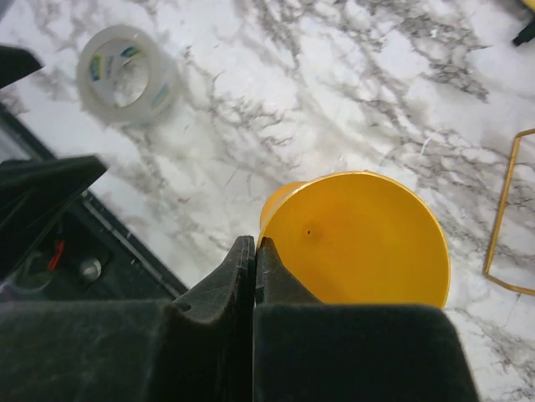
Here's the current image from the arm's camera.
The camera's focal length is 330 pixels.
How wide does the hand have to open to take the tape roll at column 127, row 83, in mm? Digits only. 112
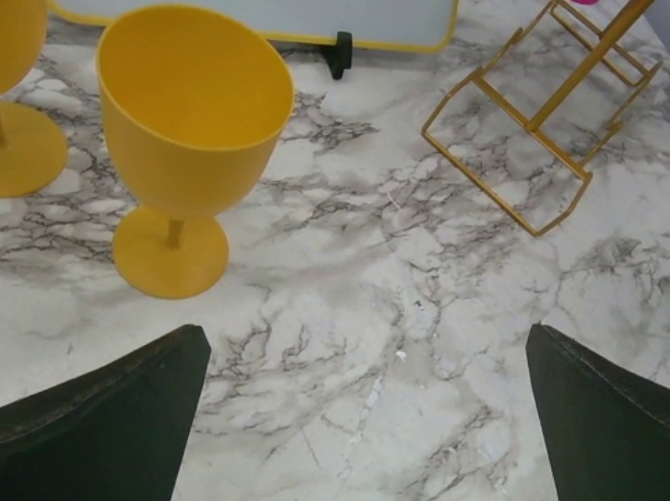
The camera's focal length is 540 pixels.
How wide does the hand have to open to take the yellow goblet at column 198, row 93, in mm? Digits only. 75
